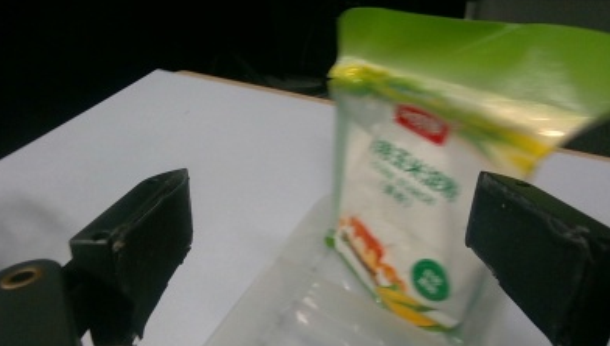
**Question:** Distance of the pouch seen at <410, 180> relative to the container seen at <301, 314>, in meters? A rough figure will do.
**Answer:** 0.15

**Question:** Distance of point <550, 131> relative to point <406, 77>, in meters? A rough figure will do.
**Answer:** 0.08

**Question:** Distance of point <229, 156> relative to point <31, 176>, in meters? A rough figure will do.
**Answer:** 0.30

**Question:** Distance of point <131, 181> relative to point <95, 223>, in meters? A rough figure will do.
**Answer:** 0.41

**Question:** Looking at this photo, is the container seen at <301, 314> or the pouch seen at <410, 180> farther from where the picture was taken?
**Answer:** container

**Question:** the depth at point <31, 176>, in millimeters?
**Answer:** 473

